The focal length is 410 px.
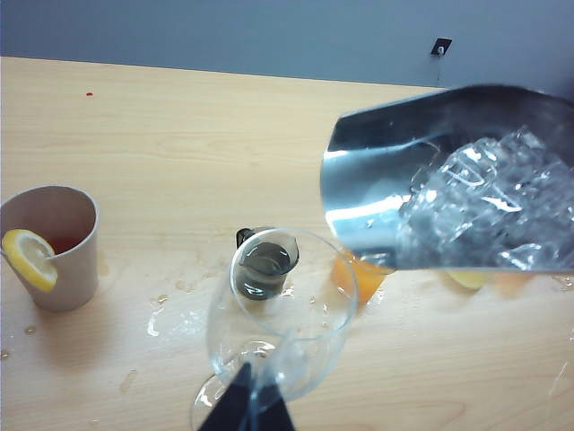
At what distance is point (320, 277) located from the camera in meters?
0.457

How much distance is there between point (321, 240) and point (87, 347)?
0.268 m

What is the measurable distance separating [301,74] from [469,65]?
103.9 centimetres

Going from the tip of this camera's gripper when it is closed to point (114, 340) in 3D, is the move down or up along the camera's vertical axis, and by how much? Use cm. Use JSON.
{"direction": "down", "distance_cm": 7.1}

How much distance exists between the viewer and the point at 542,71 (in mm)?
2565

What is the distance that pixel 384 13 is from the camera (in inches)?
76.93

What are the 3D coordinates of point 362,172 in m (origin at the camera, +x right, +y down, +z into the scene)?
(0.032, -0.020, 0.189)

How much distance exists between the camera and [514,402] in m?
0.410

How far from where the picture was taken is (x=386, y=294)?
46.3cm

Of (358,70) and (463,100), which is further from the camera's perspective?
(358,70)

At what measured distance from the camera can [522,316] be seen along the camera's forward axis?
490 mm

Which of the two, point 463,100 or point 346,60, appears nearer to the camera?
point 463,100

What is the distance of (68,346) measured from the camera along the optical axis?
34.5cm

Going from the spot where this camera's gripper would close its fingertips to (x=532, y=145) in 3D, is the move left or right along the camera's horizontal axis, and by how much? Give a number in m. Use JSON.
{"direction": "right", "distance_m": 0.135}

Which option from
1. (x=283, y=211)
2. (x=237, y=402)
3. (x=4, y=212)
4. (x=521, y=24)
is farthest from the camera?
(x=521, y=24)

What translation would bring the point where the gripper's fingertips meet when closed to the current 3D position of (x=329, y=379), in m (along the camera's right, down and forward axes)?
(0.042, 0.114, 0.287)

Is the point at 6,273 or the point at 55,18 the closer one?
the point at 6,273

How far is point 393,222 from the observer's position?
0.179 meters

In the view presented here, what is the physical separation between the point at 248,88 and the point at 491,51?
7.122ft

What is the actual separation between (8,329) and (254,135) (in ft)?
1.257

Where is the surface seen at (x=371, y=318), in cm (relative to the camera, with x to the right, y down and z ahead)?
(8.3, 10.9, 43.7)

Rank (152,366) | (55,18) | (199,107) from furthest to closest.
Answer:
1. (55,18)
2. (199,107)
3. (152,366)

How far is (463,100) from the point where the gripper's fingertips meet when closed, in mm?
193

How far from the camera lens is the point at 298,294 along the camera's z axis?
43.5cm

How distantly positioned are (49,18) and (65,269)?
160.6 centimetres

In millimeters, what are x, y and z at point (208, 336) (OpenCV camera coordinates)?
(-80, 111, 380)

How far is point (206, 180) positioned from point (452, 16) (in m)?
2.064
